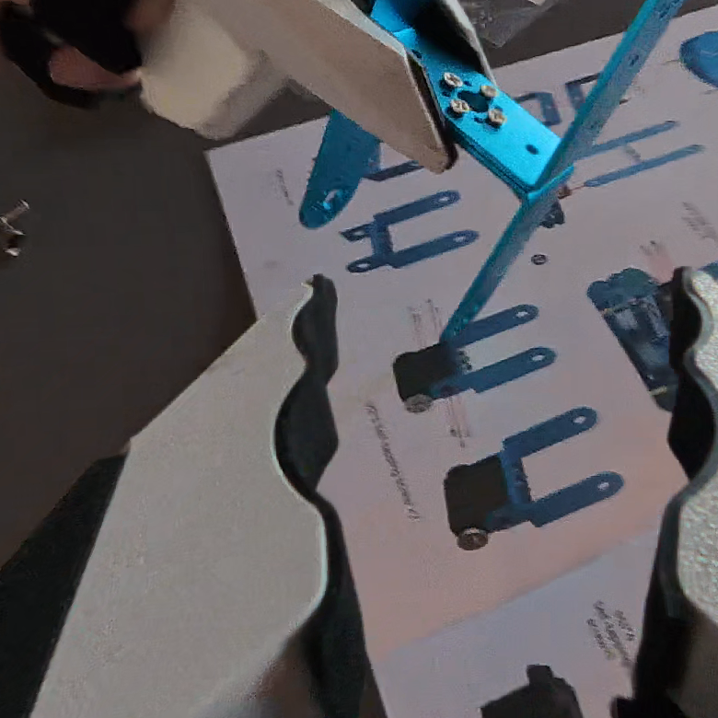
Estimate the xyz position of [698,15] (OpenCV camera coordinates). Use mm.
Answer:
(157, -158, 313)

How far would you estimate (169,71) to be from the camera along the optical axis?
192 millimetres

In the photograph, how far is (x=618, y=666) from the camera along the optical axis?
0.587 feet

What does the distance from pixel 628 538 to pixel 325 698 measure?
0.463ft

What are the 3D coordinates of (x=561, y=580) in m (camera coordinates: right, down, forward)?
(0.056, 0.060, 0.193)

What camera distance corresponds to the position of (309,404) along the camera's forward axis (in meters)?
0.106

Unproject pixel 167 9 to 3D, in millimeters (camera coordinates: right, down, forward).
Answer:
(-41, -81, 183)

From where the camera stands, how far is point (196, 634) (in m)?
0.075

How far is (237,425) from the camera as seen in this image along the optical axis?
0.101m

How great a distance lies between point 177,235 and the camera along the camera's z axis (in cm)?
28.8

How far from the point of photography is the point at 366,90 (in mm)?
164

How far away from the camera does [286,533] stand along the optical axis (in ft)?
0.274

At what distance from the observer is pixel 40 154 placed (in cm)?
32.4
